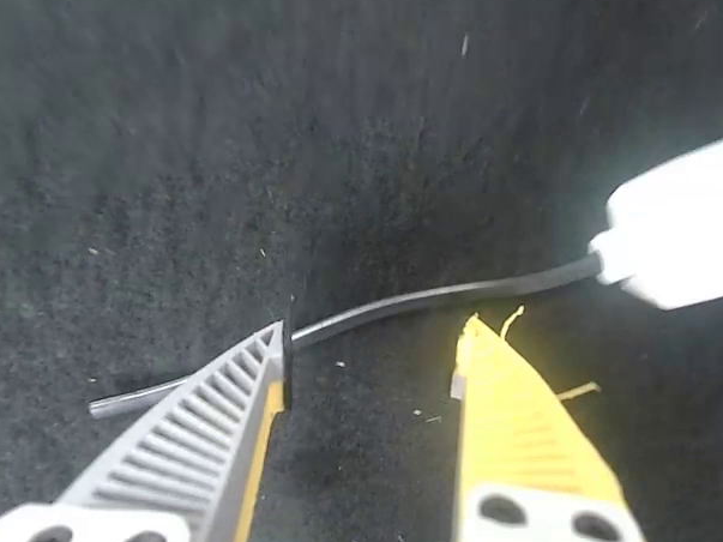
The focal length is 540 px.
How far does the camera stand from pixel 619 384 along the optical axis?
154 mm

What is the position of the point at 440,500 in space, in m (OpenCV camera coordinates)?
(0.023, 0.066, 0.158)

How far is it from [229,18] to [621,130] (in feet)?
0.320

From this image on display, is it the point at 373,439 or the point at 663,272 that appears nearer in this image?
the point at 663,272

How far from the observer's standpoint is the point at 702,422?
6.27 inches

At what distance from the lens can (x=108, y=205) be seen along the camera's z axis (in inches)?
5.11

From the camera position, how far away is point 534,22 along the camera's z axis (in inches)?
5.02

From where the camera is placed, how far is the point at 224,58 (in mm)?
124

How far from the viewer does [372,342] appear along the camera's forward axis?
14.4 cm

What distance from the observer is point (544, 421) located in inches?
3.70

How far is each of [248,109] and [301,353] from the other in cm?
6.2

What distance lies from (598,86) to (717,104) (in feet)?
0.103

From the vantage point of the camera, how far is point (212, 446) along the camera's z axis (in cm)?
8.9

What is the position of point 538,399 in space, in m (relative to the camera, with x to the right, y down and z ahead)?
(0.032, 0.023, 0.099)

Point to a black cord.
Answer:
[433, 296]

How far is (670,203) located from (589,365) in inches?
2.03

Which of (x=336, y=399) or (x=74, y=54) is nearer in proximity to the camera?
(x=74, y=54)
